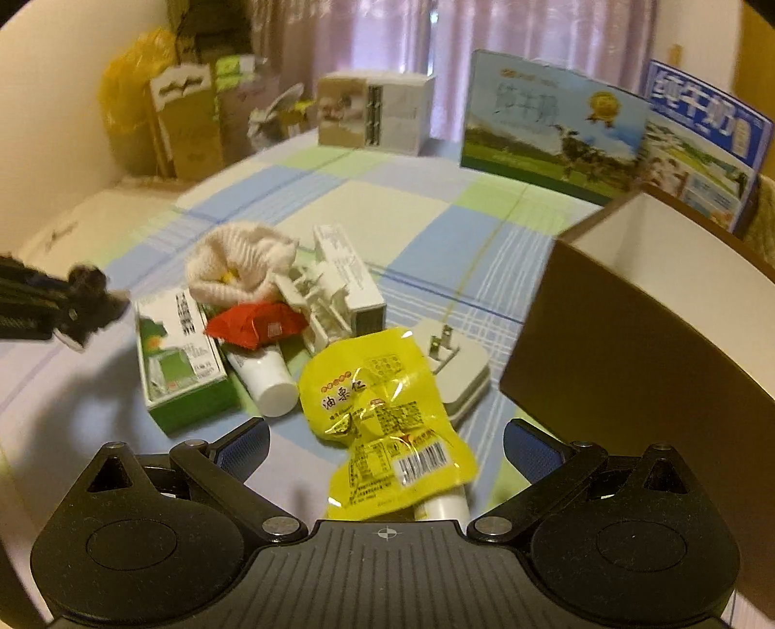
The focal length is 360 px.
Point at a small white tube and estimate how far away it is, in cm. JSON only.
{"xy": [262, 370], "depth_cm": 19.8}
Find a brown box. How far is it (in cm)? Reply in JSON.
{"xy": [647, 339], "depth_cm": 13.3}
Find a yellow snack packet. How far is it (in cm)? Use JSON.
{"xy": [369, 394], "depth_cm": 18.8}
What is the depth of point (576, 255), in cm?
14.8
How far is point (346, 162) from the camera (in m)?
0.513
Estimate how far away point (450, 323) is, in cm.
27.7
